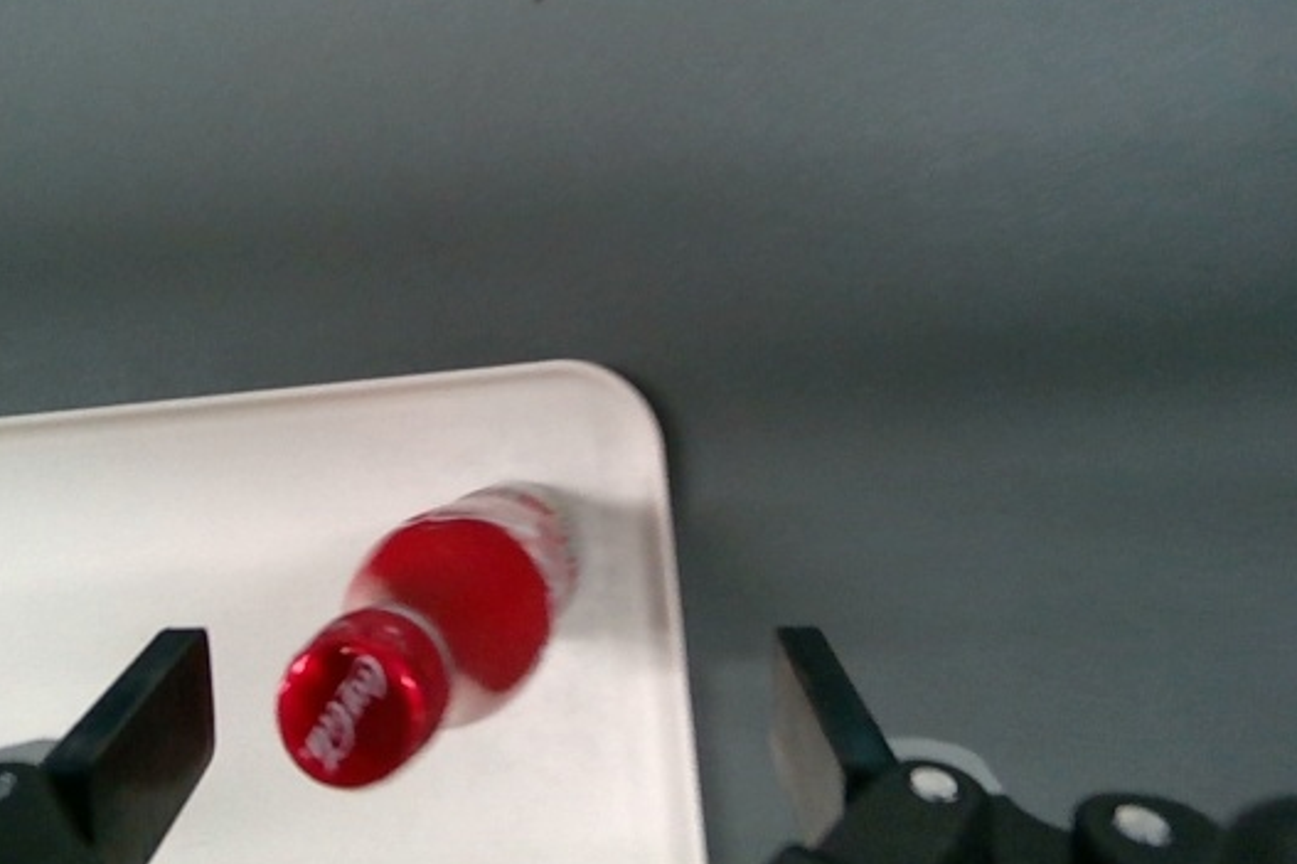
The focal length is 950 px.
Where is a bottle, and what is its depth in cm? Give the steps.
Location: (456, 601)
Edges: (354, 578), (512, 691)
Apparent size = √((512 − 354)² + (691 − 578)²) = 194 px
Actual size ≈ 4.5 cm
Depth = focal length × actual size ÷ apparent size = 950 × 4.5 ÷ 194 = 22.0 cm
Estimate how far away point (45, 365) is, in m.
0.364
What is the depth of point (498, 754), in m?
0.333
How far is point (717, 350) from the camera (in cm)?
34.2
